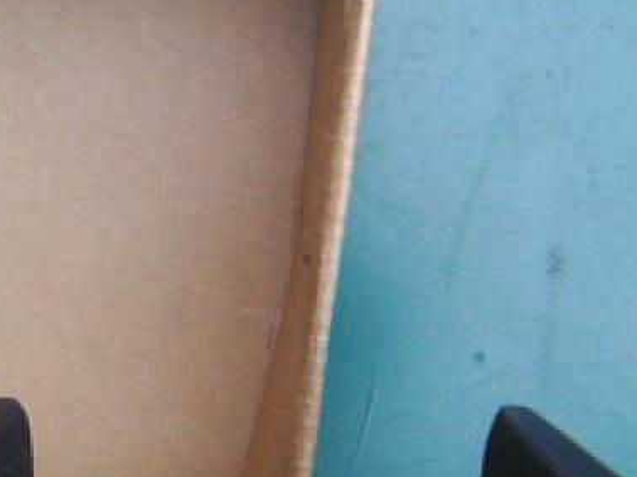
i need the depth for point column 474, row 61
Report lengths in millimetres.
about 266 mm
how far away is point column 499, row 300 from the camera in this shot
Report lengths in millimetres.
about 269 mm
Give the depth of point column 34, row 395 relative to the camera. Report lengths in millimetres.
about 263 mm
